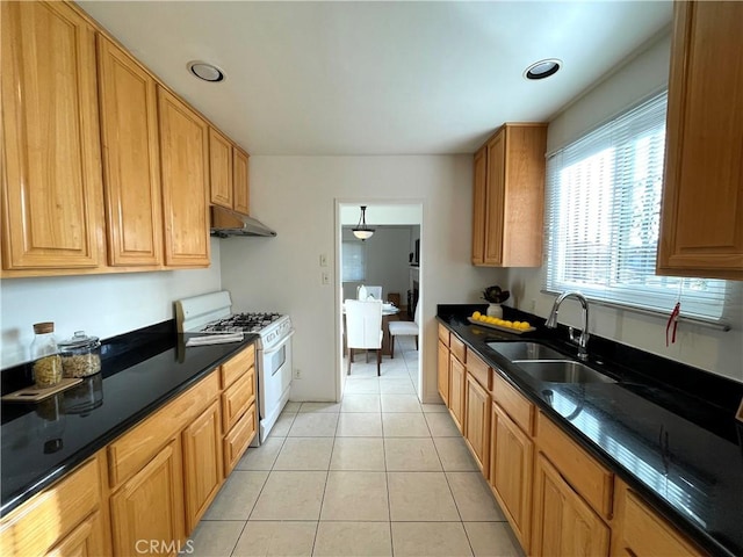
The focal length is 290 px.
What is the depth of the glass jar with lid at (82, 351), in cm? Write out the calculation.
Edges: (79, 331), (79, 378)
True size ≈ 21.4 cm
Size in the image = 378 − 331 = 47 px
Distance = focal length × true size ÷ size in the image = 290 × 21.4 ÷ 47 = 132.0 cm
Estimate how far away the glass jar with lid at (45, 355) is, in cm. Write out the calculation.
Edges: (45, 321), (48, 387)
True size ≈ 27.4 cm
Size in the image = √((48 − 45)² + (387 − 321)²) = 66 px
Distance = focal length × true size ÷ size in the image = 290 × 27.4 ÷ 66 = 120.4 cm
